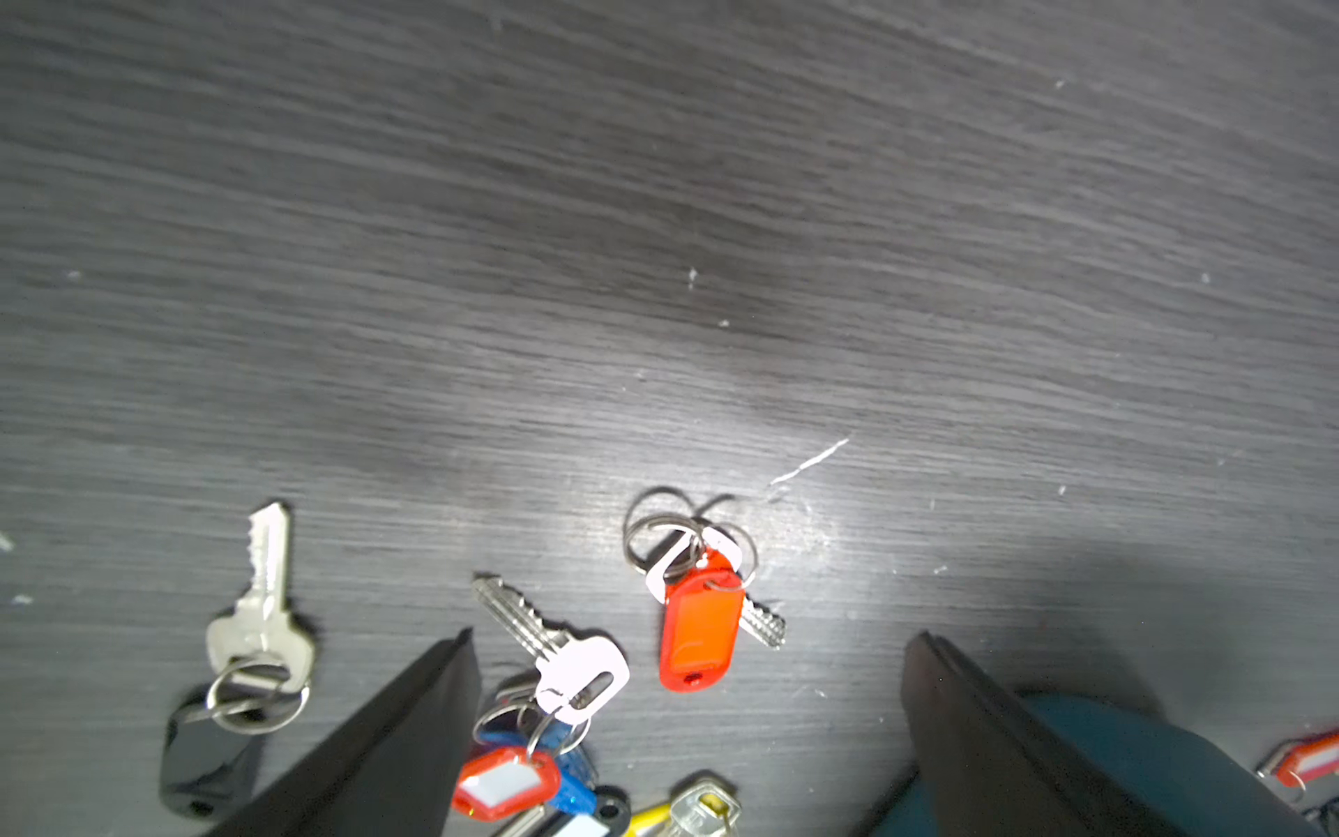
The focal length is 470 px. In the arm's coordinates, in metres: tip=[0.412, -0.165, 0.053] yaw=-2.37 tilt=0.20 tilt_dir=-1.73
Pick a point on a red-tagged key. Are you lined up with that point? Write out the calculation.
Red-tagged key: pixel (699, 630)
Where the gripper would land: (659, 561)
Offset right in the picture ≈ 0.011 m
Offset up in the picture ≈ -0.020 m
Picture right, in the arm's axes = (cos(yaw), sin(yaw)) = (cos(-2.37), sin(-2.37)) = (-0.717, -0.697)
Picture up, in the arm's axes = (-sin(yaw), cos(yaw)) = (0.697, -0.717)
Move = offset right × picture right + offset up × picture up = 0.011 × (-0.717, -0.697) + (-0.020) × (0.697, -0.717) = (-0.022, 0.007) m
Goal = tip + move = (0.412, -0.165) + (-0.022, 0.007) = (0.390, -0.158) m
Length of the move = √((-0.022)² + 0.007²) = 0.023 m
Lined up (within 0.02 m)? 0.023 ≥ 0.02, so no
